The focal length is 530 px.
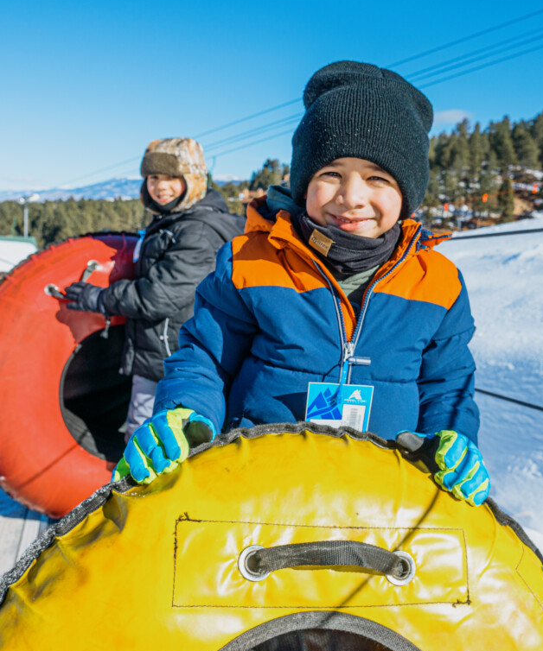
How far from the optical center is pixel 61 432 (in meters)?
2.21

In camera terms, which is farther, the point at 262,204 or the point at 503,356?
the point at 503,356

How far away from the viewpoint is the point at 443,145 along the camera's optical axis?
45.8 meters

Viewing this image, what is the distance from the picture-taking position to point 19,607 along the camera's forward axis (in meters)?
0.65

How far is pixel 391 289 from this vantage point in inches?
42.5

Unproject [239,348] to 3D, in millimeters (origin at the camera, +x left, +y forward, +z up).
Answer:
(69, 1132, -49)

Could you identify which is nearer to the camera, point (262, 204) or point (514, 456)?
point (262, 204)

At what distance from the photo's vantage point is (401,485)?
2.43 ft

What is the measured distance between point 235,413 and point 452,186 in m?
42.6

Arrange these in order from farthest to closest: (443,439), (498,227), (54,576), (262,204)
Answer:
(498,227)
(262,204)
(443,439)
(54,576)

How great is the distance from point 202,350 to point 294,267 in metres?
0.25

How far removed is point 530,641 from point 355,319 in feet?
1.96

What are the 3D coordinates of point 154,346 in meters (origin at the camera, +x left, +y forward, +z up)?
(0.47, 2.16, -0.09)

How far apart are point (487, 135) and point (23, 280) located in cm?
5404

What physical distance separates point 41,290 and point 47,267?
10 cm

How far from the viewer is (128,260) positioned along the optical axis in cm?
233

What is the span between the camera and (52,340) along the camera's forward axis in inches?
85.2

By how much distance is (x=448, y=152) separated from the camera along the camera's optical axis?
41.7 metres

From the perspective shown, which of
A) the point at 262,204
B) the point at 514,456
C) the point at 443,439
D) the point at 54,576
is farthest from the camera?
the point at 514,456

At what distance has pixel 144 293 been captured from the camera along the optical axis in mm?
2042

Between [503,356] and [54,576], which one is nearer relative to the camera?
[54,576]

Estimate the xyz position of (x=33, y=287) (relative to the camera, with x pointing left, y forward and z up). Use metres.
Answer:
(0.96, 2.15, 0.15)

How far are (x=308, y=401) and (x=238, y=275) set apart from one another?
0.30 metres
